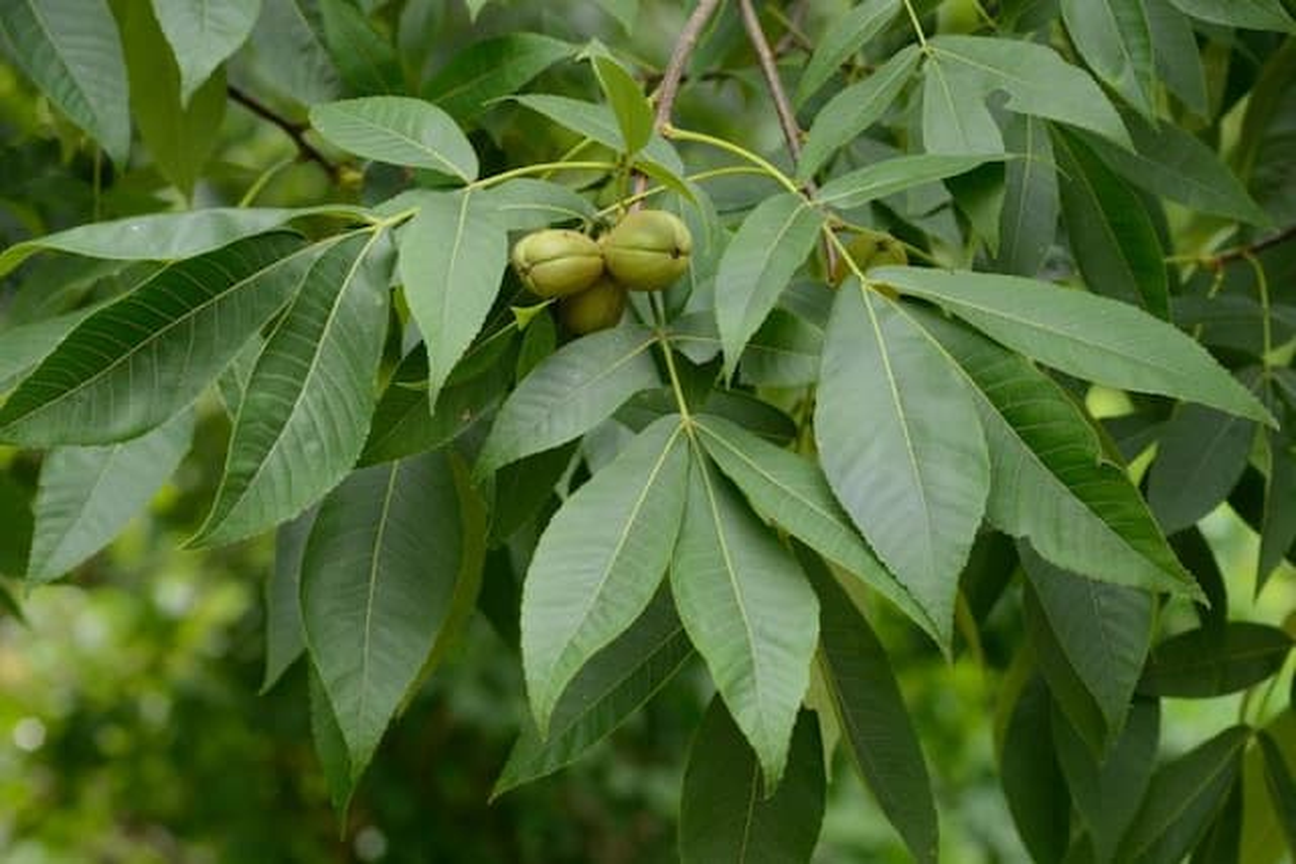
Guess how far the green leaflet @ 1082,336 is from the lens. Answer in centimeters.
92.7 cm

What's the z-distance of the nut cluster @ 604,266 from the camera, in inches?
38.0 in

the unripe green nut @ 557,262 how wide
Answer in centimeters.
3.0 cm

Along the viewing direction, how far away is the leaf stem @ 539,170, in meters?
0.990 m

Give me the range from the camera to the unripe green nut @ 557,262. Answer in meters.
0.948 m

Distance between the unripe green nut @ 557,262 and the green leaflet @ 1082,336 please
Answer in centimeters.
17.7 cm

